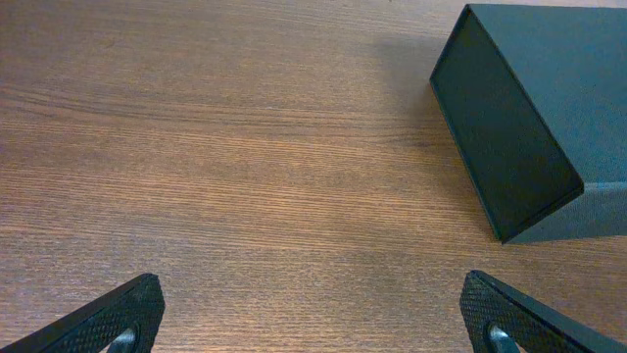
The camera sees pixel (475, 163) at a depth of 261 mm.
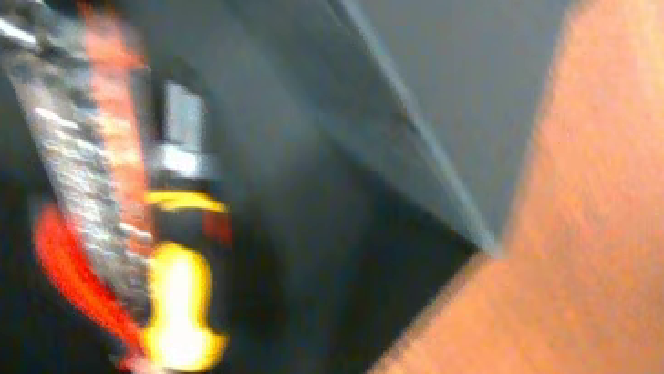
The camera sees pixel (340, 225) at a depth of 310 mm.
